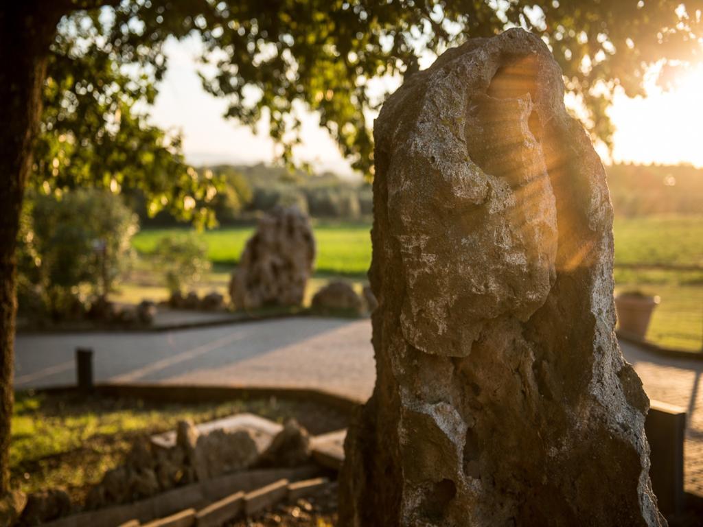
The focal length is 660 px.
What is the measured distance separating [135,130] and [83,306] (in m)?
12.2

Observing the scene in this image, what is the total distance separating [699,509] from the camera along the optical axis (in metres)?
5.78

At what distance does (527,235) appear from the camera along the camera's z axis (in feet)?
10.5

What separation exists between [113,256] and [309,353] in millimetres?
12490

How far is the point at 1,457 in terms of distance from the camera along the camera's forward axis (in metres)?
5.85

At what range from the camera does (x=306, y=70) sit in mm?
8328

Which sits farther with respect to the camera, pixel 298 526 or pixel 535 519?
pixel 298 526

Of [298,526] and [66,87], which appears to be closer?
[298,526]

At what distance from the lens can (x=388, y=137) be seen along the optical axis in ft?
11.7

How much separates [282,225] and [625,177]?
54.9 m

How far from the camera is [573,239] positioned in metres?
3.46

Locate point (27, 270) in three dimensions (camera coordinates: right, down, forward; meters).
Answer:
(-9.32, 0.19, 19.06)

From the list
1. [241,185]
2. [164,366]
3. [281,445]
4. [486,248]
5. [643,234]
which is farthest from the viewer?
[241,185]

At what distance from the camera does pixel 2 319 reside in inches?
231

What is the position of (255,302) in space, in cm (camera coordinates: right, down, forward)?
(-304, 122, 2088)

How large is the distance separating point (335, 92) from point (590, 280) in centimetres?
597

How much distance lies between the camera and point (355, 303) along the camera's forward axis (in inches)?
795

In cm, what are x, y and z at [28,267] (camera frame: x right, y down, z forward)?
(-923, 13, 1891)

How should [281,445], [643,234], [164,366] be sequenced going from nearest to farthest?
[281,445]
[164,366]
[643,234]

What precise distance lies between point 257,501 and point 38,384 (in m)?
7.62

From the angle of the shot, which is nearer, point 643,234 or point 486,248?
point 486,248

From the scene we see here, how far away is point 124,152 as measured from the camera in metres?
8.23

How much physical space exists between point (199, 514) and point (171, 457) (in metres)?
0.91
